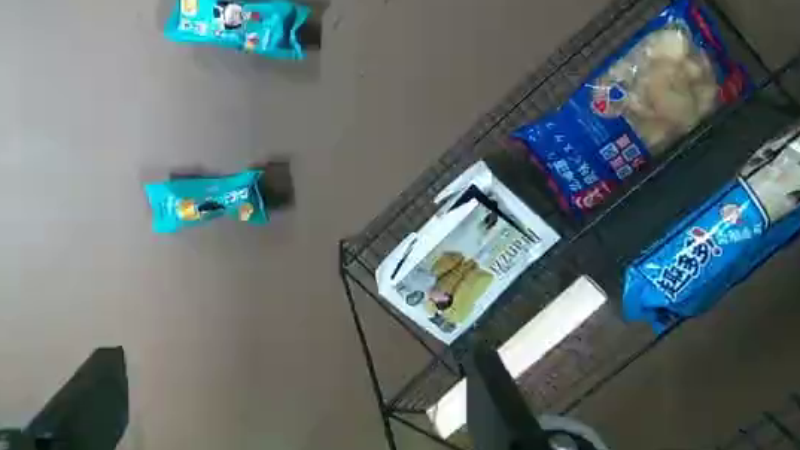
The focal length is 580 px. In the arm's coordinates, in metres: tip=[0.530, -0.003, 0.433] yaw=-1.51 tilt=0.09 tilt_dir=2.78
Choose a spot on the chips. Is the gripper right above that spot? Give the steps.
Chips: pixel (236, 23)
Spot straight below the gripper: (341, 120)
Gap right in the image ~ -0.093 m
Gap up in the image ~ 0.096 m
Image right, in the arm's axes = (cos(yaw), sin(yaw)) = (cos(-1.51), sin(-1.51)) = (0.061, -0.998)
Image up, in the arm's axes = (-sin(yaw), cos(yaw)) = (0.998, 0.061)
Move = gap right * image right + gap up * image up = -0.093 * (0.061, -0.998) + 0.096 * (0.998, 0.061) = (0.090, 0.099) m
New position = tip + move = (0.530, -0.003) + (0.090, 0.099) = (0.620, 0.096) m
Length of the move = sqrt(0.090**2 + 0.099**2) = 0.134 m
Lined up (within 0.02 m)? 0.134 >= 0.02, so no
